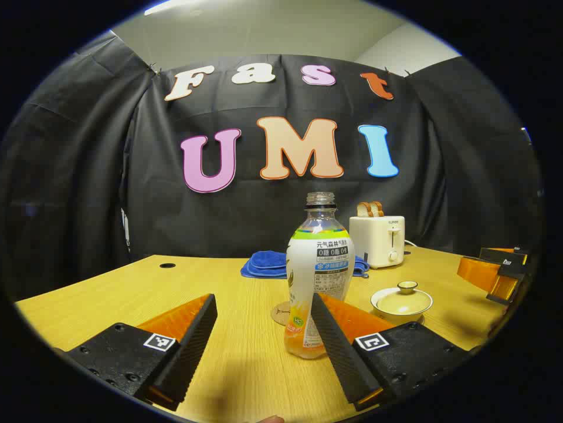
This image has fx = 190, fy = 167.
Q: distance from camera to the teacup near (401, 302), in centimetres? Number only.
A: 21.0
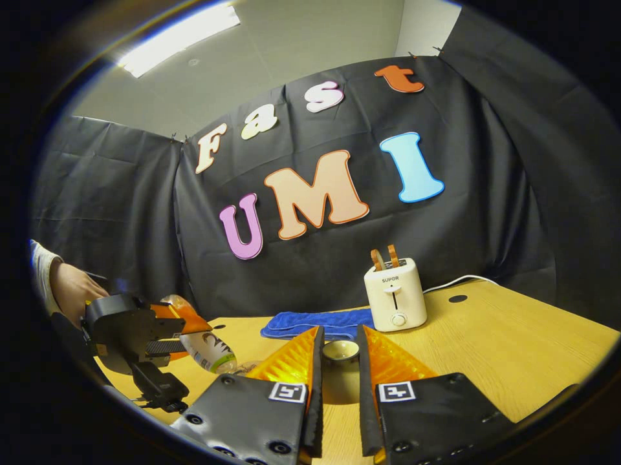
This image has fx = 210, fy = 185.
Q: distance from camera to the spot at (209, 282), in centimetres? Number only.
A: 98.5
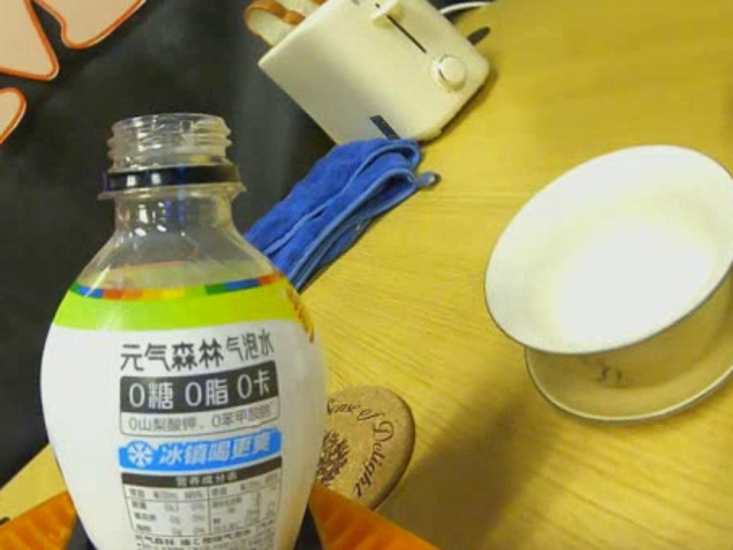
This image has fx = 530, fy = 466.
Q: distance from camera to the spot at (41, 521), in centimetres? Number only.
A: 8.7
